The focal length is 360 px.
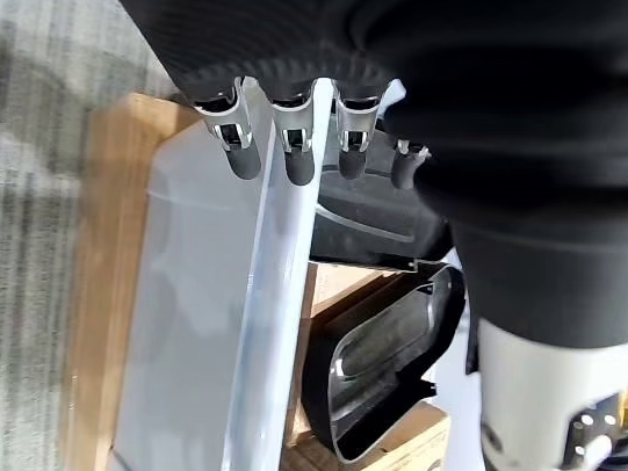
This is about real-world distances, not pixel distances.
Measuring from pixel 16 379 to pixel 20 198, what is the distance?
27.1cm

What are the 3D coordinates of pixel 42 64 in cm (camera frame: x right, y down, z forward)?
(-39.2, -24.6, 54.4)

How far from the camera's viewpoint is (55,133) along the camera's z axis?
1.826ft

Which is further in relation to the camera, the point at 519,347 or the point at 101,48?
the point at 101,48

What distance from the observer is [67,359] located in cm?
57.8

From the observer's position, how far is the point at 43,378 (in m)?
0.562

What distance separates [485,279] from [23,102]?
0.676 meters

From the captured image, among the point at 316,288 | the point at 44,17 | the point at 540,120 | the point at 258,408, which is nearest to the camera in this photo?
the point at 540,120

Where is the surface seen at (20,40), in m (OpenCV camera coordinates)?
(-0.412, -0.274, 0.529)

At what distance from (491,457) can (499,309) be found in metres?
0.040

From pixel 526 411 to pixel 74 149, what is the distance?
0.669 m

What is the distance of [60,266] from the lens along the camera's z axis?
0.569m

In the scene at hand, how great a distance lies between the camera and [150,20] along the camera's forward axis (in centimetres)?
7.4

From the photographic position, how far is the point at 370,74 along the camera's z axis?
0.084 m

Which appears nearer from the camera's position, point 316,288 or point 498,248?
point 498,248

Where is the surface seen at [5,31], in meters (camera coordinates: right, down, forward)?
(-0.425, -0.280, 0.518)

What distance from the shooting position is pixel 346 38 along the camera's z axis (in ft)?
0.214

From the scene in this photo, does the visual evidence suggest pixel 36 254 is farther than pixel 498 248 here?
Yes

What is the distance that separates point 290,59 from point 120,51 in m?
0.654

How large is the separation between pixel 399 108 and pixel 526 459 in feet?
0.243

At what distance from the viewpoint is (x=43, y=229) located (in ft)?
1.817

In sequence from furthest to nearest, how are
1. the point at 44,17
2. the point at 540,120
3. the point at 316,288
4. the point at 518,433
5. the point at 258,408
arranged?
1. the point at 44,17
2. the point at 316,288
3. the point at 258,408
4. the point at 518,433
5. the point at 540,120

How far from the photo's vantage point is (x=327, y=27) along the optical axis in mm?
64
